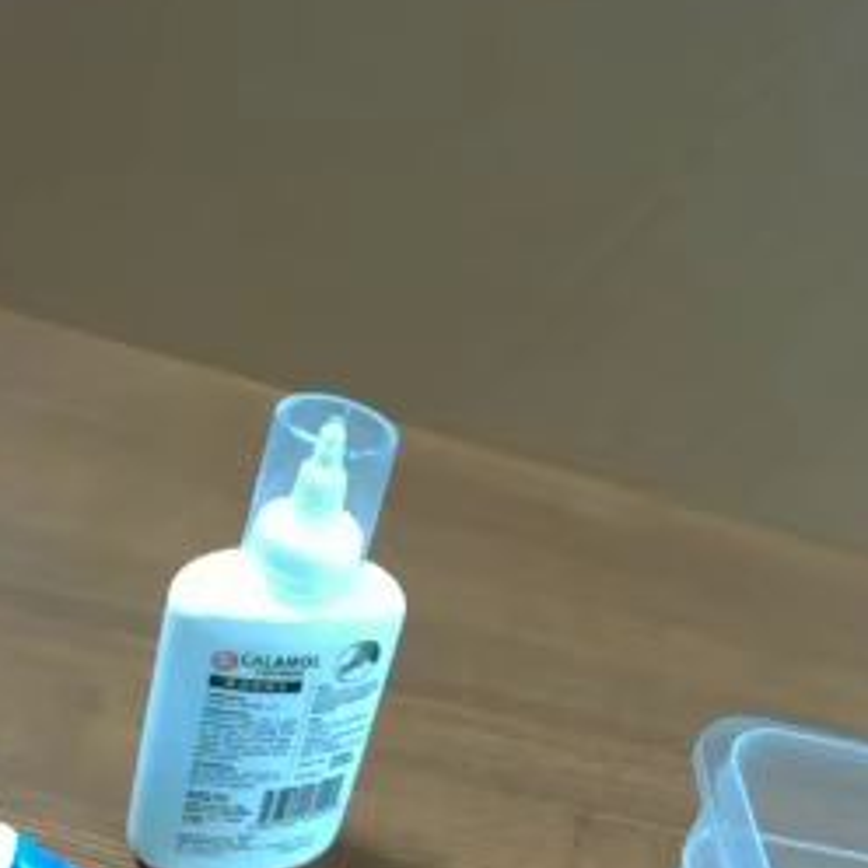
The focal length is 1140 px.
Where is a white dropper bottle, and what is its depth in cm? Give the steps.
Position in the image: (271, 701)
Edges: (162, 614), (390, 671)
Apparent span = sqrt((390 - 162)^2 + (671 - 614)^2) = 235 px
True span: about 6.0 cm
Depth = focal length * true span / apparent span = 1140 * 6.0 / 235 = 29.1 cm
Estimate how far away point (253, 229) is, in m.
0.569
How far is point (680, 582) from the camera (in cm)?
55.4
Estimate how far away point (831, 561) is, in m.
0.628
